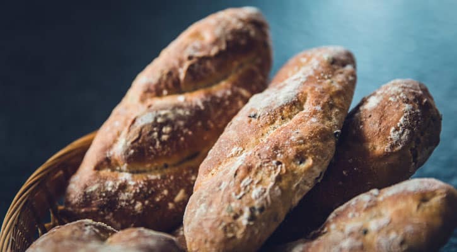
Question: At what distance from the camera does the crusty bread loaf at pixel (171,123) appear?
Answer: Around 17.3 inches.

